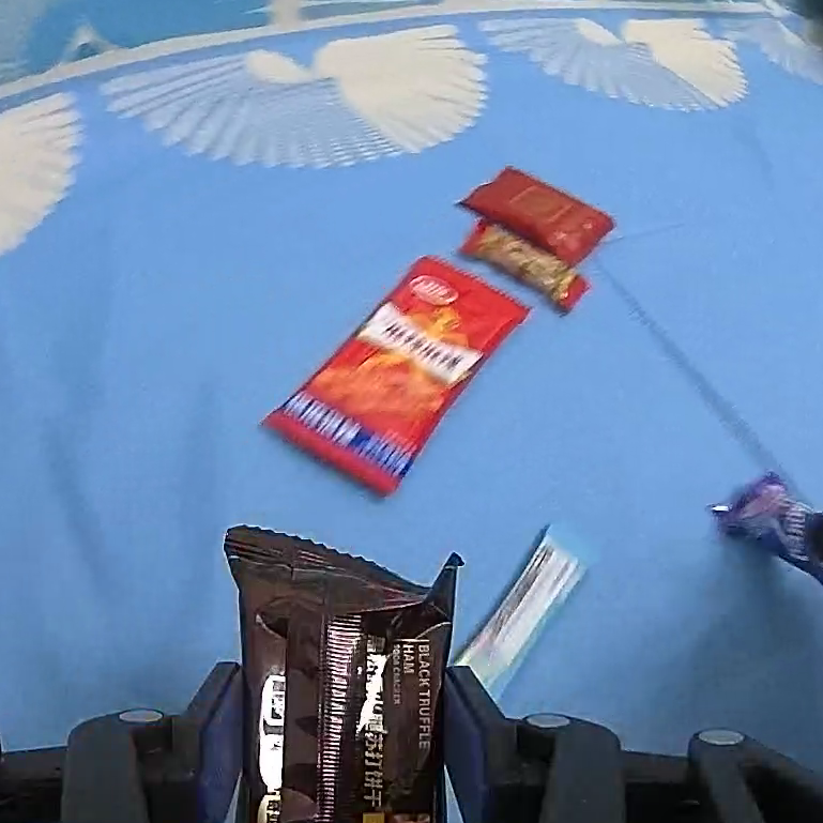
Q1. In this photo, which edge of the square red packet near <567, 227> faces toward the long red packet near <377, 400>: right or left?
A1. left

Q2. To keep a tool well away from the long red packet near <377, 400>, on which side of the square red packet near <567, 227> should it wait, left or right in the image?
A2. right

Q3. If the photo were rotated 90 degrees clockwise, which would be further right: the square red packet near <567, 227> or the long red packet near <377, 400>?
A3. the square red packet

